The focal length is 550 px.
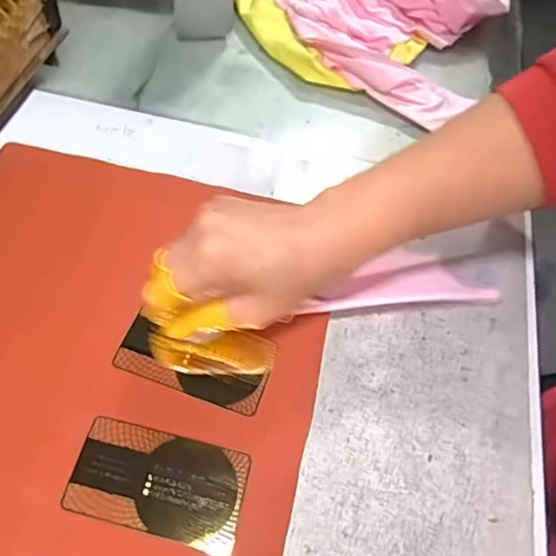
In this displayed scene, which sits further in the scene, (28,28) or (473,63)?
(473,63)

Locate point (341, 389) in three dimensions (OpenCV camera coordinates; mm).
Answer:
(36, 64, 324)

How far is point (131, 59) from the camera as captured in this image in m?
0.493

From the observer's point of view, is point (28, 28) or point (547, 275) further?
point (547, 275)

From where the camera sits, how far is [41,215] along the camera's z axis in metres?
0.389

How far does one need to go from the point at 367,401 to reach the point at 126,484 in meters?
0.140

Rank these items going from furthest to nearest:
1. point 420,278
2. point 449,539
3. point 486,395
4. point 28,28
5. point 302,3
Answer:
point 302,3 > point 28,28 > point 420,278 > point 486,395 > point 449,539

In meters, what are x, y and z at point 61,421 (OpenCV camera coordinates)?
(-0.116, 0.077, 0.287)

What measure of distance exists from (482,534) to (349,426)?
3.19 inches

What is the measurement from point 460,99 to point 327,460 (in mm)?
335

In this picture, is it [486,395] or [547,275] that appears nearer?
[486,395]

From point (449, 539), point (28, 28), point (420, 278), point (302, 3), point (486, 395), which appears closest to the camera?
point (449, 539)

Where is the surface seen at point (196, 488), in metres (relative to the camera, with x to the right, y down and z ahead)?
(-0.041, 0.106, 0.277)

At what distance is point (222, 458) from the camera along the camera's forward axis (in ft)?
0.938

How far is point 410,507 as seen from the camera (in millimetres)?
290

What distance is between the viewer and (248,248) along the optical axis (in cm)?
28.0

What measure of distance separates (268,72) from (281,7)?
0.079 m

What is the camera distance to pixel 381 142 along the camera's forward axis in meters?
0.452

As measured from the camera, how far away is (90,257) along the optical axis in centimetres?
39.5

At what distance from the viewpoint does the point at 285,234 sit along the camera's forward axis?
0.290 metres

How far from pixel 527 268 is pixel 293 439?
0.207 metres

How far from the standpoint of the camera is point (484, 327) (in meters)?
0.358

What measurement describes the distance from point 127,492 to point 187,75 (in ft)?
1.186
